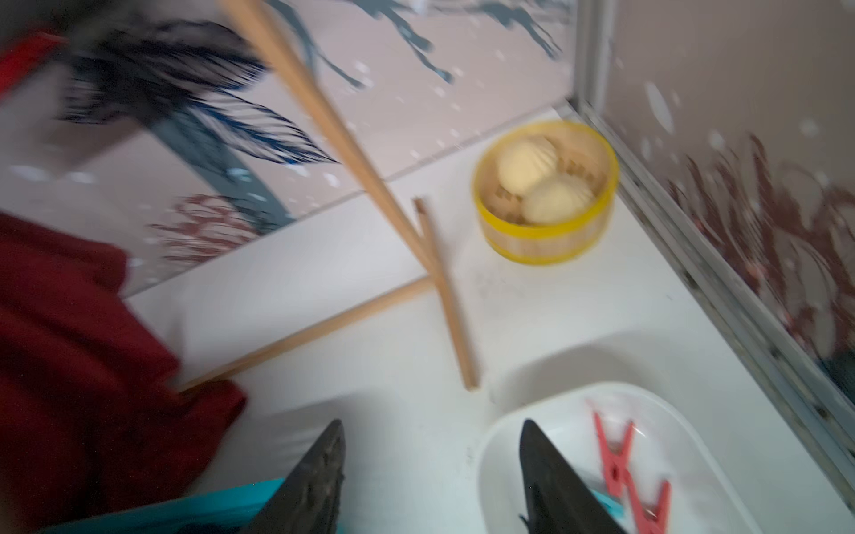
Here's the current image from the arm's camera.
What's the image-vertical offset of the red clothespin located at (616,460) from the gripper's line in the wrist camera?
a: 160 millimeters up
b: 160 millimeters down
b: 160 millimeters down
Compute the distance along the gripper's forward axis from the finger tips to the red clothespin located at (616,460).
a: 156 millimeters
b: 93 millimeters
b: 93 millimeters
sideways offset the red clothespin located at (616,460) vs gripper
a: 154 millimeters to the right
b: 154 millimeters to the left
a: 154 millimeters to the right
